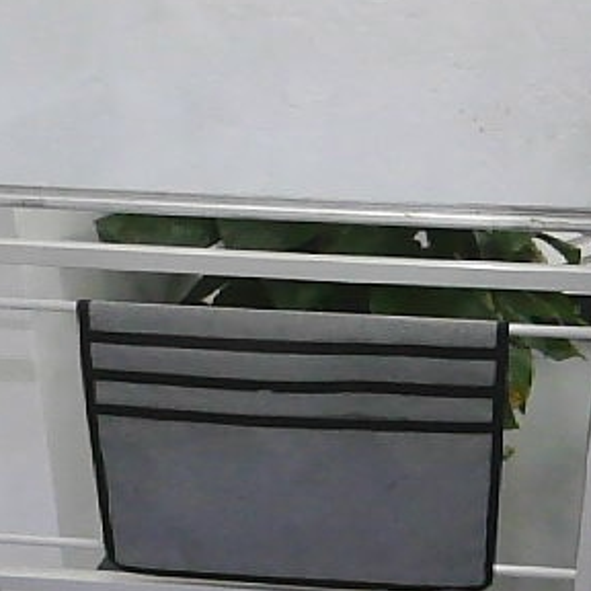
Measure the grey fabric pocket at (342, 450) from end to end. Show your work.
Real span ~ 40.8 cm
Opposite edges: (92, 437), (500, 459)
Span in the image = sqrt((500 - 92)**2 + (459 - 437)**2) = 409 px
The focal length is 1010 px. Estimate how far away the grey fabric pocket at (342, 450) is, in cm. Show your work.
Distance from the camera = focal length * real span / span in the image = 1010 * 40.8 / 409 = 100.8 cm
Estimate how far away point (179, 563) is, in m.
1.074
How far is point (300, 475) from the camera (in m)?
1.011
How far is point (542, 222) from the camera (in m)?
0.899
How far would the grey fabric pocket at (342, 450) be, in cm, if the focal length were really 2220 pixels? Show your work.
Distance from the camera = focal length * real span / span in the image = 2220 * 40.8 / 409 = 221.5 cm
